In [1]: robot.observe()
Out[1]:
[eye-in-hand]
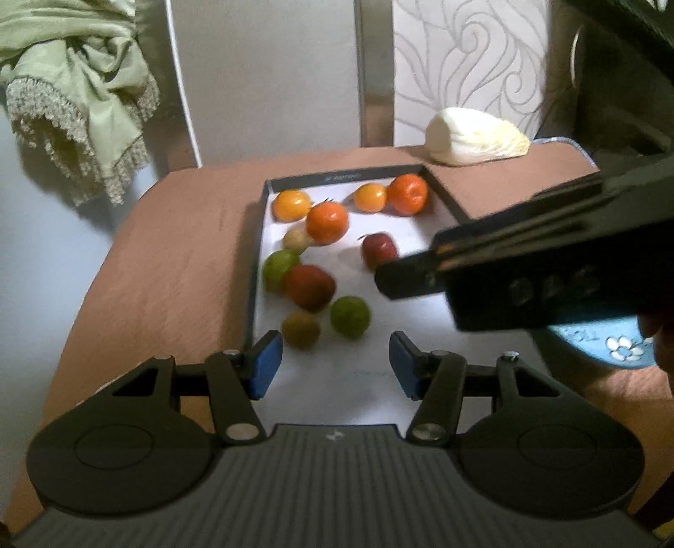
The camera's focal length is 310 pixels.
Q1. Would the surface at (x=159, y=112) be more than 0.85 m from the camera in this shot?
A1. No.

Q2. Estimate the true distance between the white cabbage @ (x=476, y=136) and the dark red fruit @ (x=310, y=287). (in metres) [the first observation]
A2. 0.324 m.

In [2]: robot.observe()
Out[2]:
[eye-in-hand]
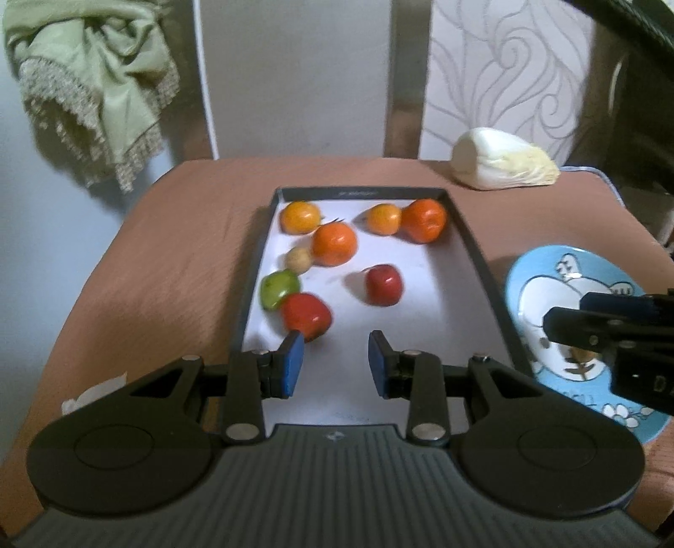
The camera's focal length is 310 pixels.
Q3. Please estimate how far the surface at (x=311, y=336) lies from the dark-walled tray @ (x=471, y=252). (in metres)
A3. 0.145 m.

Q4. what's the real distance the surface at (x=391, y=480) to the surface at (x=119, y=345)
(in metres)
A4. 0.248 m.

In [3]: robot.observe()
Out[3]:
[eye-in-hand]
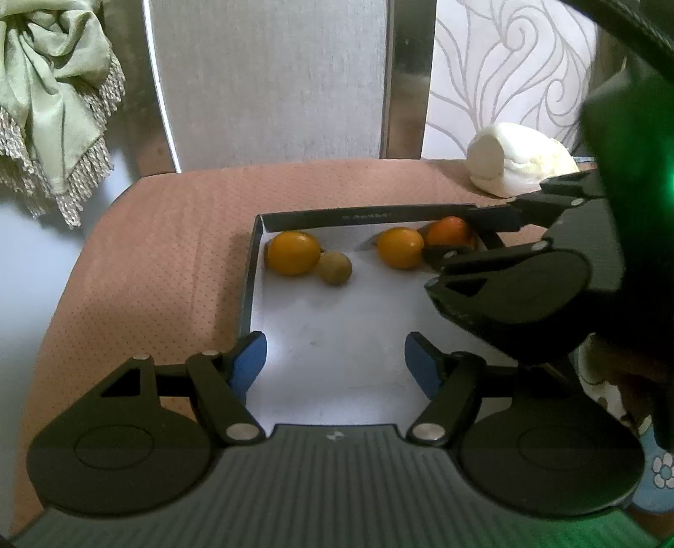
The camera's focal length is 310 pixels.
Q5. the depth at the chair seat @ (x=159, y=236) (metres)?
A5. 0.269 m.

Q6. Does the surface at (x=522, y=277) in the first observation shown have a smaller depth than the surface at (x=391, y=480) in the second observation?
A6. No.

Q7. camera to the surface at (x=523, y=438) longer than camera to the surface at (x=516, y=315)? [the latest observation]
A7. No.

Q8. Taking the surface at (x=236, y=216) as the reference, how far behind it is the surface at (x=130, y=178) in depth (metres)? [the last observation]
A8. 0.095 m.

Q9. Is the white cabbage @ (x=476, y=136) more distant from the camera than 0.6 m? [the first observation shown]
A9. No.

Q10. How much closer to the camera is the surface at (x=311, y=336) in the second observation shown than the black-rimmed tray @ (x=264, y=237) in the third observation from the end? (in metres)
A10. 0.065 m.

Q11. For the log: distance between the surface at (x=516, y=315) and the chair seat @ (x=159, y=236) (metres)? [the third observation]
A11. 0.293 m.

